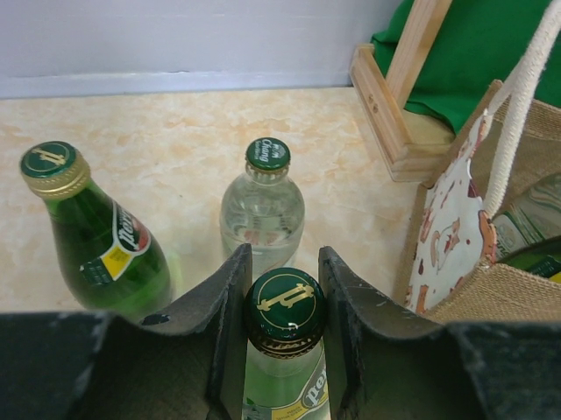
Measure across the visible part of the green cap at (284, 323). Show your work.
Real size: about 2.9 cm
Edge pixels: (284, 268), (284, 358)
Apparent size = 358 - 268 = 90 px
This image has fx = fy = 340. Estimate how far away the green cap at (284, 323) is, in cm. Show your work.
Depth = focal length * real size / apparent size = 340 * 2.9 / 90 = 11.0 cm
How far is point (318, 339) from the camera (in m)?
0.110
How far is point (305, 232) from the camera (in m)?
0.375
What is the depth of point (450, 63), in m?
0.445
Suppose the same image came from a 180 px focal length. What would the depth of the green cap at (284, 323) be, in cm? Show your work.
Depth = focal length * real size / apparent size = 180 * 2.9 / 90 = 5.8 cm
